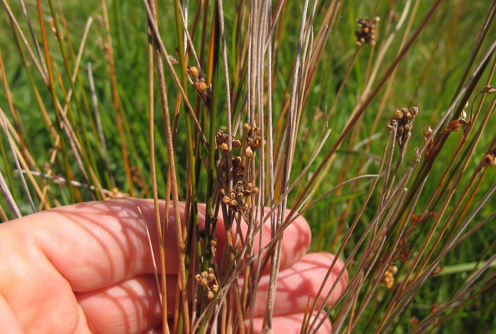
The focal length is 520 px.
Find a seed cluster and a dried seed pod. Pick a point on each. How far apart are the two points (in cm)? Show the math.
Seed cluster: at (239, 168), depth: about 15.2 cm
Dried seed pod: at (402, 124), depth: about 14.4 cm
Gap in the image plane: about 4.7 cm
Depth gap = 15.2 - 14.4 = 0.8 cm
Straight-line distance = sqrt(gap in the image plane^2 + depth gap^2) = sqrt(4.7^2 + 0.8^2) = 4.8 cm
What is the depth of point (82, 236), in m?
0.19
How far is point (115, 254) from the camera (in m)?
0.20
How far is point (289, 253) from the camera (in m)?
0.21
